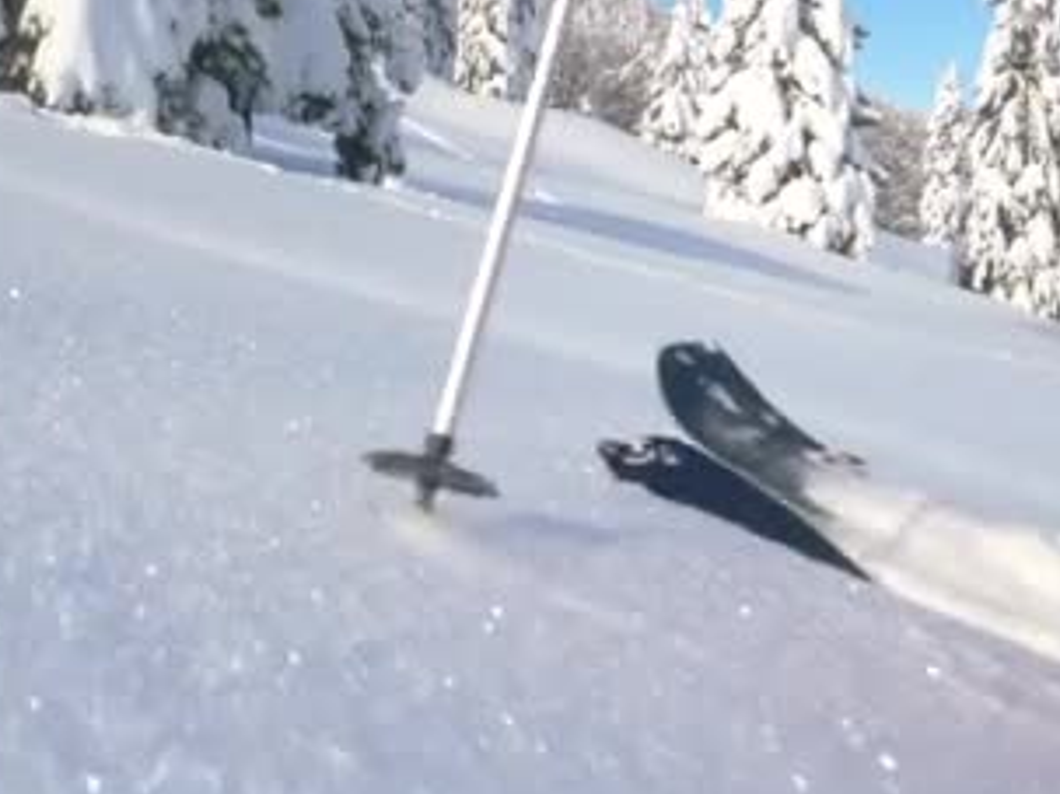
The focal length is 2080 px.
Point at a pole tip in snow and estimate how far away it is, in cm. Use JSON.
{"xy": [432, 470], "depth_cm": 157.5}
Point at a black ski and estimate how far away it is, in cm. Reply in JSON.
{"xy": [823, 526], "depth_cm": 182.0}
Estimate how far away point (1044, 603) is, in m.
1.715
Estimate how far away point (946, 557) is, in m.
1.762
